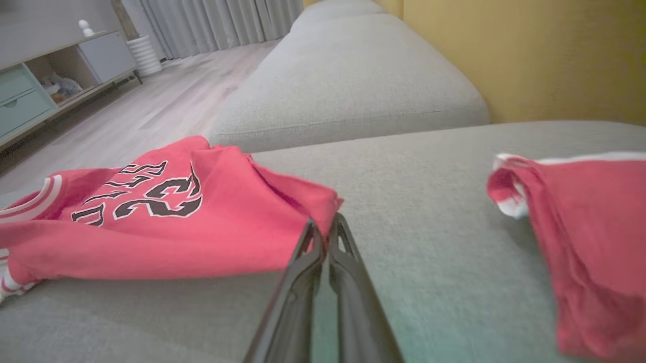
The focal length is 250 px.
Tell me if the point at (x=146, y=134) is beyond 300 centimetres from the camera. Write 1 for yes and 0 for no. 0
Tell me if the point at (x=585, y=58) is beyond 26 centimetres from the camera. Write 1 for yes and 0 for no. 1
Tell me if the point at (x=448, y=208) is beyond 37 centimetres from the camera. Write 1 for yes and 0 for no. 0
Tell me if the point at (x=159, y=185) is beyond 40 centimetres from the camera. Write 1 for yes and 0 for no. 0
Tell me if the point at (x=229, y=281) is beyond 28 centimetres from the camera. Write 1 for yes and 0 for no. 0
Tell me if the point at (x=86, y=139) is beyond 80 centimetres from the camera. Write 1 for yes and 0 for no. 1
